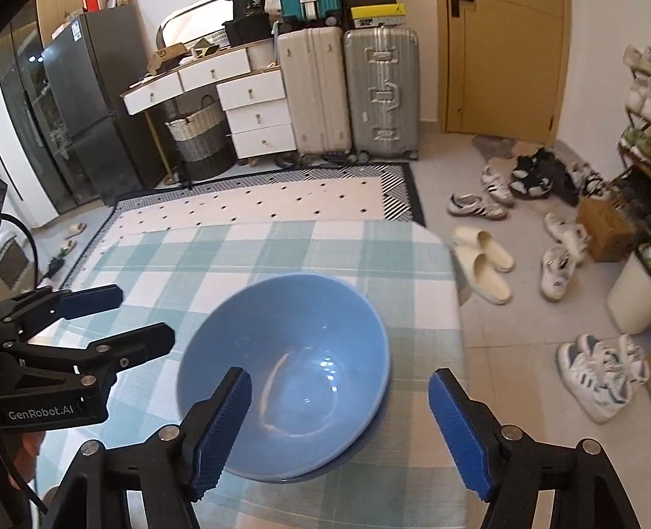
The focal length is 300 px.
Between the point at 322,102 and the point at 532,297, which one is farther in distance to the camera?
the point at 322,102

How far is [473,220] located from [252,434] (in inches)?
57.67

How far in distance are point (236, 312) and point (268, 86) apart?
181.4cm

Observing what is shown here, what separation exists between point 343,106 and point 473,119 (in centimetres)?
126.5

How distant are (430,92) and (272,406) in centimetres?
245.9

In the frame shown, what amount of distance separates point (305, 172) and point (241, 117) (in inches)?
24.10

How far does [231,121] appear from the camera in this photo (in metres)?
1.861

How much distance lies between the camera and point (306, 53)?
1.458 metres

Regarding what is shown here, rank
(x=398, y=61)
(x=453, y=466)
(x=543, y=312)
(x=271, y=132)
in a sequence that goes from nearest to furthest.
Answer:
(x=453, y=466) → (x=543, y=312) → (x=398, y=61) → (x=271, y=132)

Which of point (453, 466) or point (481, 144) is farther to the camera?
point (481, 144)

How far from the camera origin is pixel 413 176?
176.8cm

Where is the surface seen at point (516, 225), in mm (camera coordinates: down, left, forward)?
(-231, -997, 1346)

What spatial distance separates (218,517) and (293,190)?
1.732m

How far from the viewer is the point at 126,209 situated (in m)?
2.121

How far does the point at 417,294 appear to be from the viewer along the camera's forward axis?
445 millimetres

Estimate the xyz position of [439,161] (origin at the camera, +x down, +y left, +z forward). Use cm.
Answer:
(-73.7, -77.9, 190.3)

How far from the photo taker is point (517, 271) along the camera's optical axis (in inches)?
44.91

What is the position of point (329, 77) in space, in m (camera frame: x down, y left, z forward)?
(-1.146, -0.011, 1.570)

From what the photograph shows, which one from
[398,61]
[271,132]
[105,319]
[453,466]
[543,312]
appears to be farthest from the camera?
[271,132]

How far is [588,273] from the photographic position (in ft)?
3.460

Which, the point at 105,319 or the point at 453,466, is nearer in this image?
the point at 453,466

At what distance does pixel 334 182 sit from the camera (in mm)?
1817

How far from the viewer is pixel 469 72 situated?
1.861 metres
